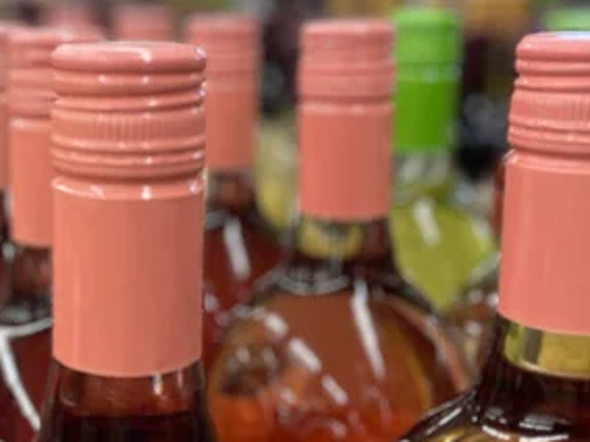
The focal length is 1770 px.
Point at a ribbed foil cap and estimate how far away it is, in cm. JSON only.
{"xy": [127, 208], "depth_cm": 32.3}
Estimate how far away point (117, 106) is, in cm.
31.6
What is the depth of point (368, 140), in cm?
42.1
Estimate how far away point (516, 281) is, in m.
0.356
